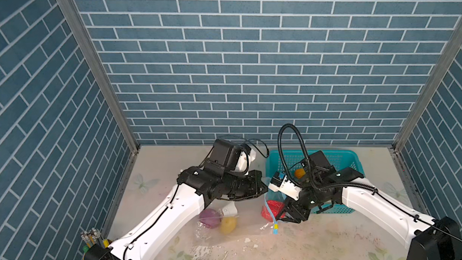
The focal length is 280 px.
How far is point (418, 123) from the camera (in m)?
1.133
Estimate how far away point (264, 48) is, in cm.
92.4
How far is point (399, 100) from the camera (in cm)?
109.0
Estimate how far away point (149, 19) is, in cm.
85.6
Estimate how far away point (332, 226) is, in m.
0.993
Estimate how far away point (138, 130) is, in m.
1.208
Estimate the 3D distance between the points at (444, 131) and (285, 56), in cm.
62.2
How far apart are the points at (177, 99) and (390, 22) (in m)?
0.784
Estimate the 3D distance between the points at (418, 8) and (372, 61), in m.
0.188
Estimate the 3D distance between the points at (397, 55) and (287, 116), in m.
0.441
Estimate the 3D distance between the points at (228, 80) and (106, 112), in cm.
48.7
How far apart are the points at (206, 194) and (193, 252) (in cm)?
44.8
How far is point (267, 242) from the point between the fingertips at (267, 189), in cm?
25.1
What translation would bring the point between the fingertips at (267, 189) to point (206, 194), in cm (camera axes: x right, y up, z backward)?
-13.3, 0.6, 23.5
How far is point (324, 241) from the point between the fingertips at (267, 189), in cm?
32.6
